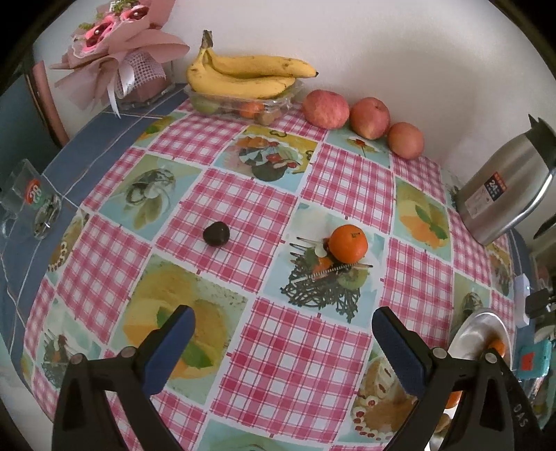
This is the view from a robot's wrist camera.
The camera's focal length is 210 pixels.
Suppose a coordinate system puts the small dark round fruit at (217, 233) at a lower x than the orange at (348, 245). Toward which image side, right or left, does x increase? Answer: right
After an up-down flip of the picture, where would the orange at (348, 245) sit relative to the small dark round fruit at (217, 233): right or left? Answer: right
